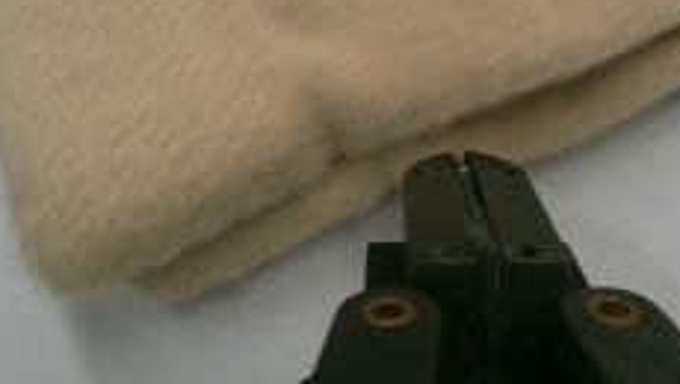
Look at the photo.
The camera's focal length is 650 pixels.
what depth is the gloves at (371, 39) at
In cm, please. 12.0 cm
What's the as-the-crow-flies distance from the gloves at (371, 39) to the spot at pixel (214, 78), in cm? 3.0 cm
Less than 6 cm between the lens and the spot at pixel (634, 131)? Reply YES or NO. NO
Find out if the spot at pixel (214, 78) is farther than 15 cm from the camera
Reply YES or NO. NO
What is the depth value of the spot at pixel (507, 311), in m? 0.073 m
